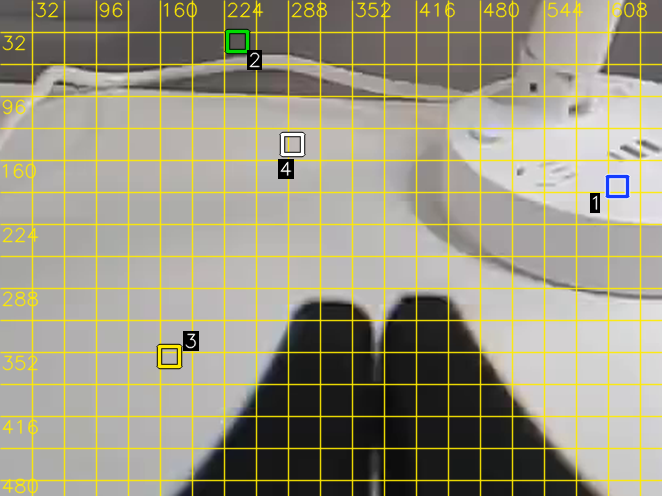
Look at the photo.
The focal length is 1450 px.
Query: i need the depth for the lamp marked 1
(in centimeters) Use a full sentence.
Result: The picture puts the lamp marked 1 at a depth of 57.6 centimetres.
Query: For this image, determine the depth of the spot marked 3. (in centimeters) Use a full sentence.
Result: The camera depth at the spot marked 3 is 51.4 centimetres.
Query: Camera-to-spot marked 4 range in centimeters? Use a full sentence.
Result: The depth of the spot marked 4 is 66.4 centimetres.
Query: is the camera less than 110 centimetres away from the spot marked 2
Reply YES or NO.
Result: NO
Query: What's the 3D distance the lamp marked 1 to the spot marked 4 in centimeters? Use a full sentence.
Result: The estimated distance from the spot marked 4 to the lamp marked 1 is 16.0 centimetres.
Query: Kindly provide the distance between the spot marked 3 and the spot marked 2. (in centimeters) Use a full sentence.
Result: The distance of the spot marked 3 from the spot marked 2 is about 97.0 centimetres.
